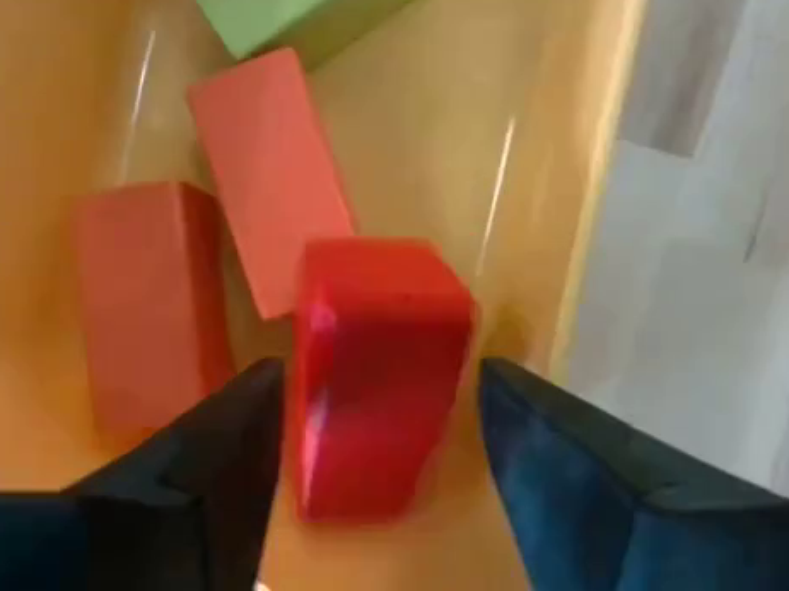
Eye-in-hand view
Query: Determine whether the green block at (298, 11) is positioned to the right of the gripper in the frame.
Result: No.
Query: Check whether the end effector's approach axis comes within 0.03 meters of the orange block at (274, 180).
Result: No.
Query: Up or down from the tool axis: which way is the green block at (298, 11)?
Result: You'd move up.
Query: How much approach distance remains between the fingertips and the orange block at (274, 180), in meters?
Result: Approximately 0.031 meters.
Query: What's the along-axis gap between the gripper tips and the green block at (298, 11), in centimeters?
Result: About 4.6 centimeters along the axis.
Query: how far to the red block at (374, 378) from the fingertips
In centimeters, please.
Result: 1.5 centimeters in a straight line.
